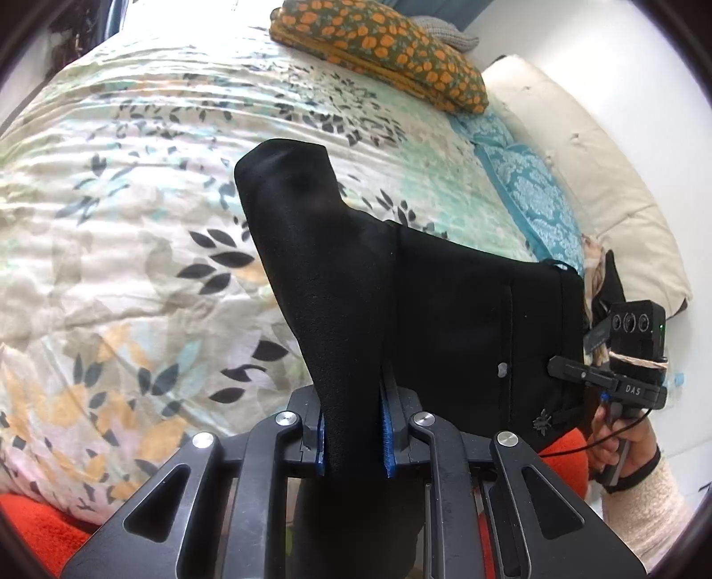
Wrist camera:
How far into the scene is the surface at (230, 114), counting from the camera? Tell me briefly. Approximately 36 cm.
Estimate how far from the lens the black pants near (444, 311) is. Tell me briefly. Depth: 19 cm.
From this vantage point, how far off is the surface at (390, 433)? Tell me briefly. The depth is 8 cm.
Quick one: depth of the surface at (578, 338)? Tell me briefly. About 20 cm from the camera.
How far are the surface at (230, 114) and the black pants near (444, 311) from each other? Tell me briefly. About 46 cm, straight-line.
